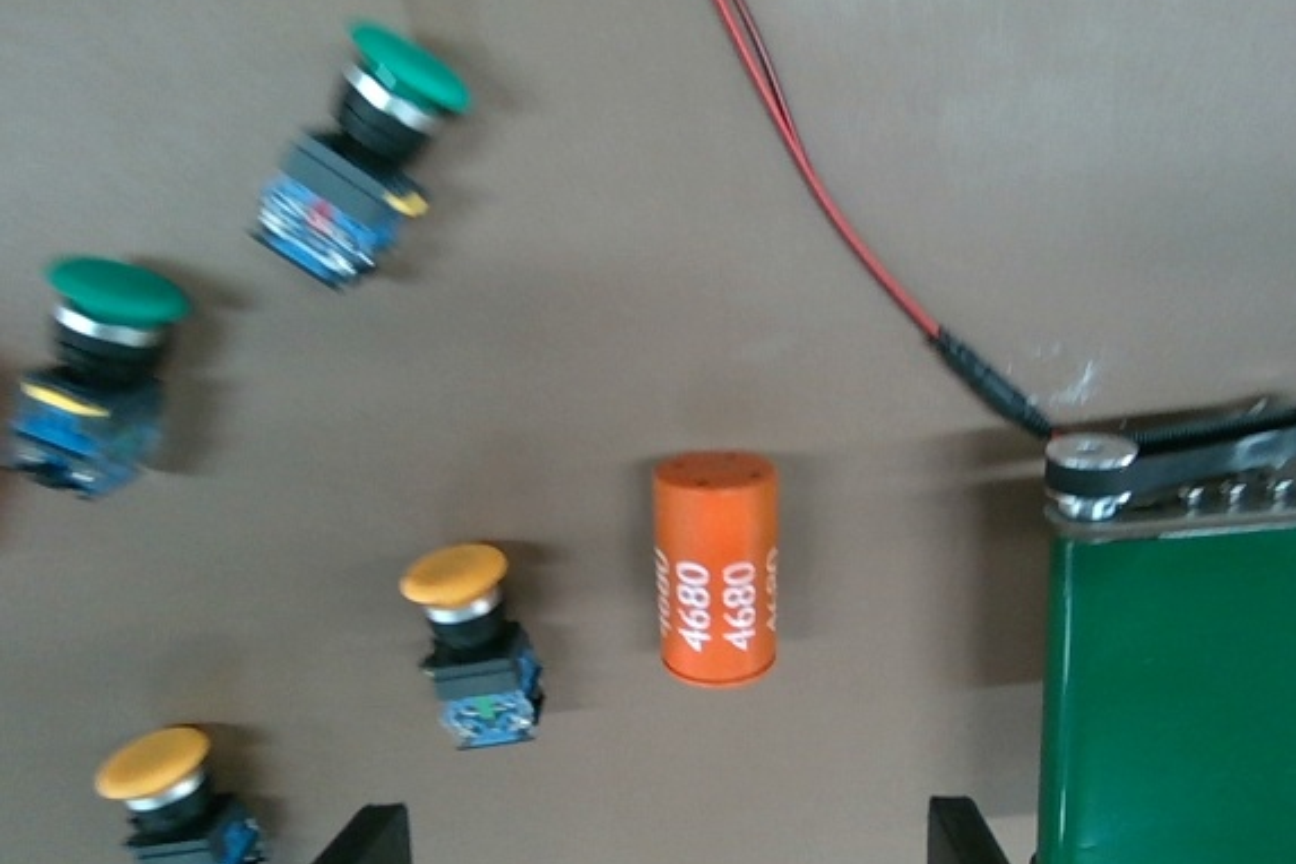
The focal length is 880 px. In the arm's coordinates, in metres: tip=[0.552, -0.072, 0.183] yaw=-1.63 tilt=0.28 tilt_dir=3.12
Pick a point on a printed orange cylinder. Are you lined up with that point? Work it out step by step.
Printed orange cylinder: at (715, 498)
Going straight down, the gripper lands at: (694, 510)
Gap right in the image ≈ 0.007 m
Gap up in the image ≈ 0.004 m
Image right, in the arm's axes = (cos(yaw), sin(yaw)) = (cos(-1.63), sin(-1.63)) = (-0.059, -0.998)
Image up, in the arm's axes = (-sin(yaw), cos(yaw)) = (0.998, -0.059)
Move = gap right * image right + gap up * image up = 0.007 * (-0.059, -0.998) + 0.004 * (0.998, -0.059) = (0.004, -0.007) m
Target = tip + move = (0.552, -0.072) + (0.004, -0.007) = (0.556, -0.079) m
Length of the move = sqrt(0.004^2 + (-0.007)^2) = 0.008 m
Lined up (within 0.02 m)? 0.008 < 0.02, so yes
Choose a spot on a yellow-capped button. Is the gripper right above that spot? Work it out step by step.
Yellow-capped button: at (448, 577)
Going straight down, the gripper lands at: (694, 510)
Gap right in the image ≈ -0.094 m
Gap up in the image ≈ -0.032 m
Image right, in the arm's axes = (cos(yaw), sin(yaw)) = (cos(-1.63), sin(-1.63)) = (-0.059, -0.998)
Image up, in the arm's axes = (-sin(yaw), cos(yaw)) = (0.998, -0.059)
Move = gap right * image right + gap up * image up = -0.094 * (-0.059, -0.998) + (-0.032) * (0.998, -0.059) = (-0.026, 0.096) m
Target = tip + move = (0.552, -0.072) + (-0.026, 0.096) = (0.526, 0.024) m
Length of the move = sqrt((-0.026)^2 + 0.096^2) = 0.099 m
Lined up (within 0.02 m)? 0.099 >= 0.02, so no
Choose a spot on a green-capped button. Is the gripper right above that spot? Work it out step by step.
Green-capped button: at (399, 64)
Going straight down, the gripper lands at: (694, 510)
Gap right in the image ≈ -0.086 m
Gap up in the image ≈ 0.144 m
Image right, in the arm's axes = (cos(yaw), sin(yaw)) = (cos(-1.63), sin(-1.63)) = (-0.059, -0.998)
Image up, in the arm's axes = (-sin(yaw), cos(yaw)) = (0.998, -0.059)
Move = gap right * image right + gap up * image up = -0.086 * (-0.059, -0.998) + 0.144 * (0.998, -0.059) = (0.149, 0.077) m
Target = tip + move = (0.552, -0.072) + (0.149, 0.077) = (0.701, 0.005) m
Length of the move = sqrt(0.149^2 + 0.077^2) = 0.168 m
Lined up (within 0.02 m)? 0.168 >= 0.02, so no
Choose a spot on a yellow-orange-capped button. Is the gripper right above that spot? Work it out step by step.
Yellow-orange-capped button: at (143, 770)
Going straight down, the gripper lands at: (694, 510)
Gap right in the image ≈ -0.232 m
Gap up in the image ≈ -0.115 m
Image right, in the arm's axes = (cos(yaw), sin(yaw)) = (cos(-1.63), sin(-1.63)) = (-0.059, -0.998)
Image up, in the arm's axes = (-sin(yaw), cos(yaw)) = (0.998, -0.059)
Move = gap right * image right + gap up * image up = -0.232 * (-0.059, -0.998) + (-0.115) * (0.998, -0.059) = (-0.101, 0.238) m
Target = tip + move = (0.552, -0.072) + (-0.101, 0.238) = (0.451, 0.166) m
Length of the move = sqrt((-0.101)^2 + 0.238^2) = 0.259 m
Lined up (within 0.02 m)? 0.259 >= 0.02, so no
